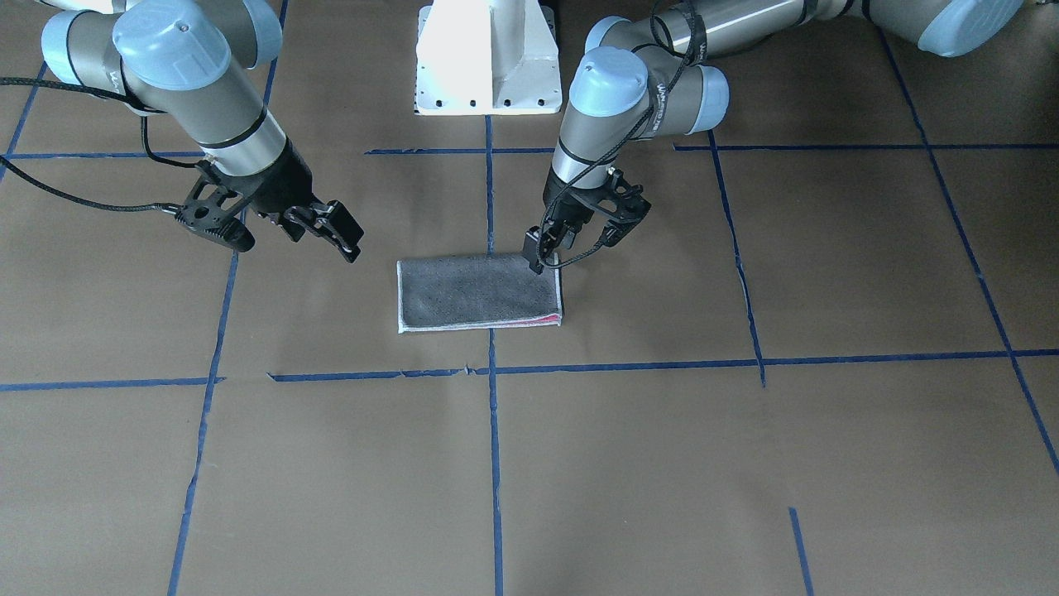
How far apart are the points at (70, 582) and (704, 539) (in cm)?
79.6
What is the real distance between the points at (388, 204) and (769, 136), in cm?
68.8
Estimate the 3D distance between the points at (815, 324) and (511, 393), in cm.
48.3
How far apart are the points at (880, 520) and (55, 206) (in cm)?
131.8
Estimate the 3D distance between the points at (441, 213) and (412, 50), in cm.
36.4
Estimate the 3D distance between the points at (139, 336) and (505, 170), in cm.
61.2
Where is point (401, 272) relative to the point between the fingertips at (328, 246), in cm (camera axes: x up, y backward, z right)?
-2.7, -14.2, 6.3
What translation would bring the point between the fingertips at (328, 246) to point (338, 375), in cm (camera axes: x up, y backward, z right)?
-17.7, -8.2, -1.4
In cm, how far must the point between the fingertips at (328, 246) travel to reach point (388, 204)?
22.5
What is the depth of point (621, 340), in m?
0.862
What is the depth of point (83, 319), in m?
0.842
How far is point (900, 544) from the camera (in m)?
0.759
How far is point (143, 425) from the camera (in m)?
0.781
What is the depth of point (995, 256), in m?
0.962
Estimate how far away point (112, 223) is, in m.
0.907
